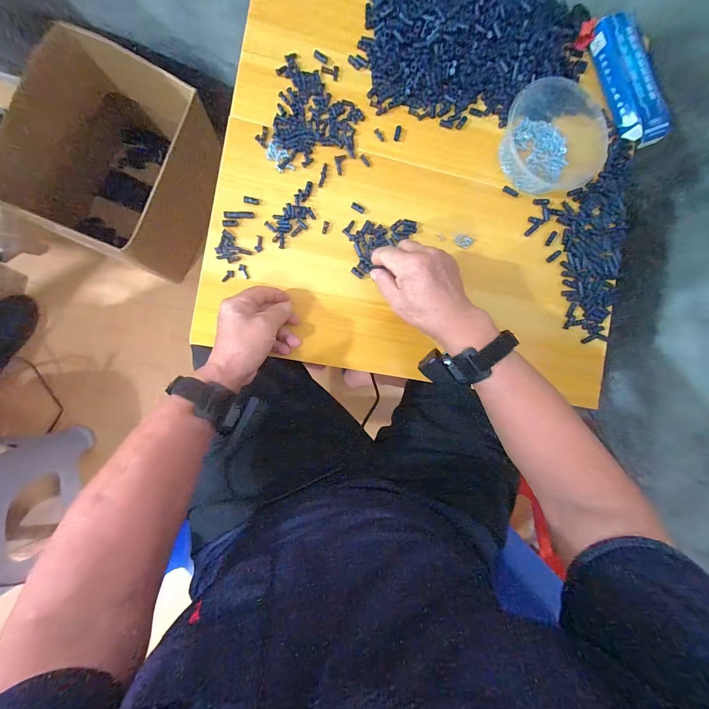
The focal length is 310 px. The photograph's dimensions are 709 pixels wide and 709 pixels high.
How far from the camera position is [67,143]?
68.7 centimetres

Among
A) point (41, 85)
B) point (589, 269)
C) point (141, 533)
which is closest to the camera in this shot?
point (141, 533)

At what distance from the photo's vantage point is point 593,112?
437 mm

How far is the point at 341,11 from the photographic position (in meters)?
0.418

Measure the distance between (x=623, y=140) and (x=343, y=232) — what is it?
445 mm

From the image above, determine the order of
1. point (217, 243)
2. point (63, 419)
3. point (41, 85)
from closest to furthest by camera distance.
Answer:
point (217, 243)
point (41, 85)
point (63, 419)

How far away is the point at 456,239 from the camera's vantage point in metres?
0.443

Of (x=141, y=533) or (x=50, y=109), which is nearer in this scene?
(x=141, y=533)

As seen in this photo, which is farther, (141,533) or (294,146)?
(294,146)

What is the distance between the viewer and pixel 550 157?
1.489 feet

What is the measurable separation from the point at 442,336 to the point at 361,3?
1.534ft

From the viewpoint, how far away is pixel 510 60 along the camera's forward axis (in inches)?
16.50

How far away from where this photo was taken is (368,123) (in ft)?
1.389

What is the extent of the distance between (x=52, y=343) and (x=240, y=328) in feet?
2.666

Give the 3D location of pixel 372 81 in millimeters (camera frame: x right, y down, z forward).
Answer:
(24, -369, 424)

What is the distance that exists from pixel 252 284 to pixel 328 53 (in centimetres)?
32.3

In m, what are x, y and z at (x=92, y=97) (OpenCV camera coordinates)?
(-0.572, -0.560, 0.684)

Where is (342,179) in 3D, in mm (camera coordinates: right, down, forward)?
(-16, -234, 420)

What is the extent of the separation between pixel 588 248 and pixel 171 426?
23.10 inches

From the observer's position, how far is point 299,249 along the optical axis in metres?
0.417

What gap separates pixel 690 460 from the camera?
67.0 centimetres

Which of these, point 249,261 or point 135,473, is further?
point 249,261

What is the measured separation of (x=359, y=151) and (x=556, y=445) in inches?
16.66
